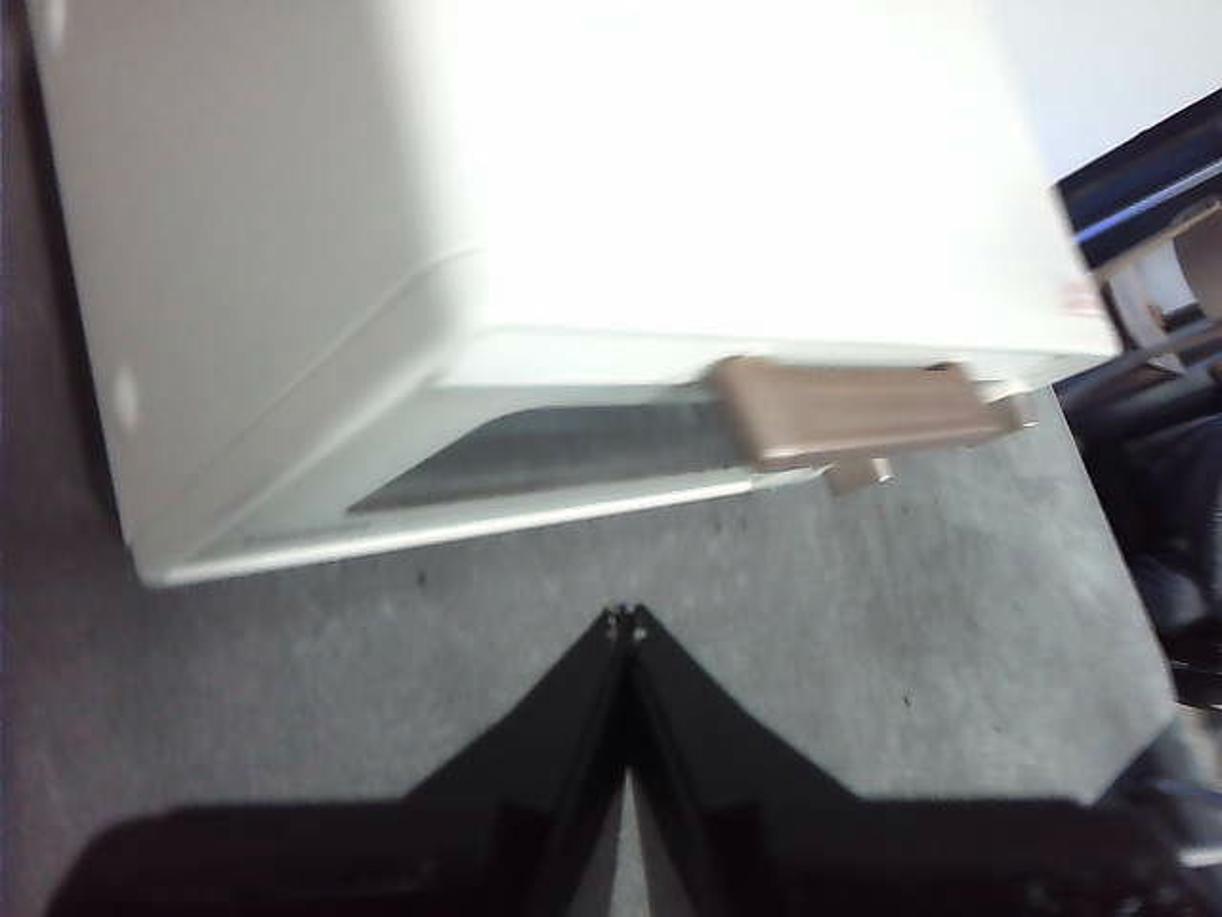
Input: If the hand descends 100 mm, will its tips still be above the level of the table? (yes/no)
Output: Yes.
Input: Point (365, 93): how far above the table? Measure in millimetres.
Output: 190 mm.
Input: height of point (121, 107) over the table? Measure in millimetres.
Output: 91 mm.
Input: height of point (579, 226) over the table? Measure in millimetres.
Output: 203 mm.
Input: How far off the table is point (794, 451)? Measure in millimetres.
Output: 190 mm.
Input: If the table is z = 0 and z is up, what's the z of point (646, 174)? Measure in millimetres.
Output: 203 mm.
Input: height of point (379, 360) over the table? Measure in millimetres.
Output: 174 mm.
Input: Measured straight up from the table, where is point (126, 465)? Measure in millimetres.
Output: 43 mm.
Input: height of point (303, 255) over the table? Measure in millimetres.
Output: 159 mm.
